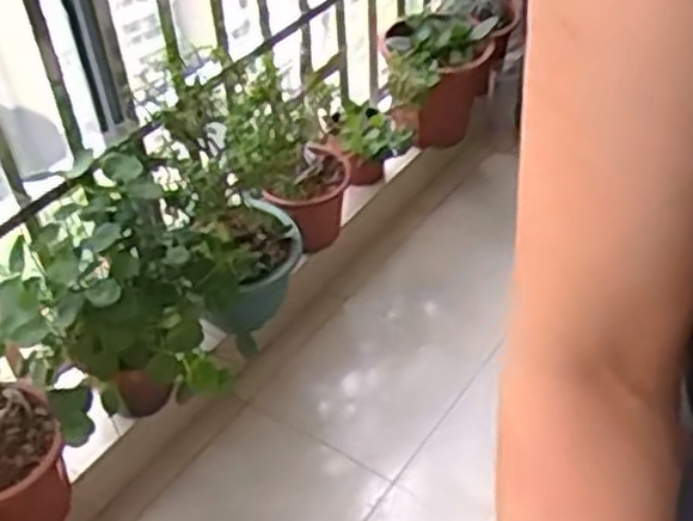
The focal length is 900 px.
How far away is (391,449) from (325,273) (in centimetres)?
38.5

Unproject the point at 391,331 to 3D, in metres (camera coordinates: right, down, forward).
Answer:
(0.090, 0.142, 1.783)

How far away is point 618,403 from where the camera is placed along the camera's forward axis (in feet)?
1.123

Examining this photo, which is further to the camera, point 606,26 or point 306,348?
point 306,348

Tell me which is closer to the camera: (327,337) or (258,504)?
(258,504)

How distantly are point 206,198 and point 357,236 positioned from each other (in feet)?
1.716

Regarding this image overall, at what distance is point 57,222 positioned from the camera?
1.195 metres

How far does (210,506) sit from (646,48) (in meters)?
1.282

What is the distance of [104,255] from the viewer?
4.026 feet

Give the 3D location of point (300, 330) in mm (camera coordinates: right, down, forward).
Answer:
(-83, 127, 1633)

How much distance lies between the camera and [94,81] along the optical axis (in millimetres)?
1440

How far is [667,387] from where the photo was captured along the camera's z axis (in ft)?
1.141

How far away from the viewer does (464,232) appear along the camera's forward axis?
5.922 feet

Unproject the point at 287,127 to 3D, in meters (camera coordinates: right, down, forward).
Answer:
(-0.086, -0.194, 1.328)

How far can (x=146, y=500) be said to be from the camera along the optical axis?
1.363 meters

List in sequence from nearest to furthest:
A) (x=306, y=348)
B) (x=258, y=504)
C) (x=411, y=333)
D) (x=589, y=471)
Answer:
(x=589, y=471), (x=258, y=504), (x=306, y=348), (x=411, y=333)

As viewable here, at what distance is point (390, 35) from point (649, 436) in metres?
1.543

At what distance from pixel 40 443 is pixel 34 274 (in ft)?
0.726

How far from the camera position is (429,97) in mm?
1675

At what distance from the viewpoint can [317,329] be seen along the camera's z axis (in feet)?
5.409

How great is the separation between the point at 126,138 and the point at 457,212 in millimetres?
746

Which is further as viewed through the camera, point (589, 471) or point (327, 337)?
point (327, 337)

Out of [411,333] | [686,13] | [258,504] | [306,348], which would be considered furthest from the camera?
[411,333]
